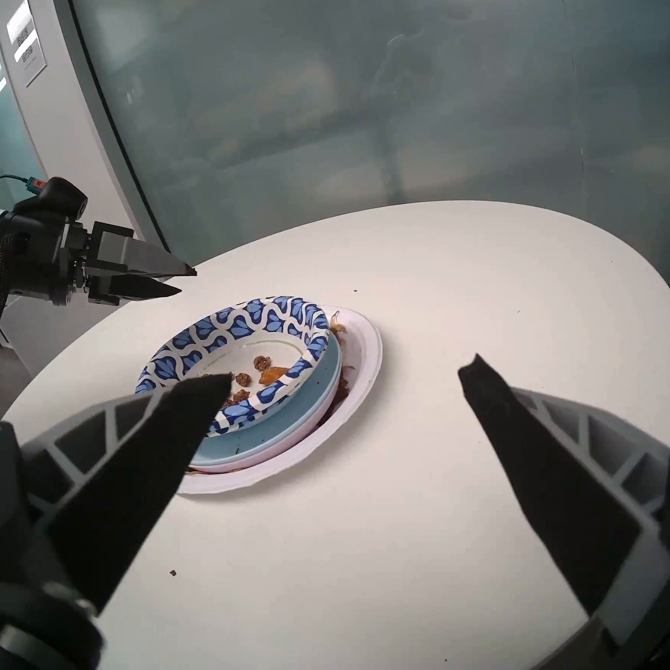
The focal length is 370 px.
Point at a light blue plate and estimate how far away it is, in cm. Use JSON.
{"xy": [238, 444], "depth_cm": 25.8}
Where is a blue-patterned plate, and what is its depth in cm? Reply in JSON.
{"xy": [282, 327], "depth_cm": 39.4}
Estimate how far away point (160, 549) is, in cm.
23.3
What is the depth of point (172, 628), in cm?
17.8
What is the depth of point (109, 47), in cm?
107.5
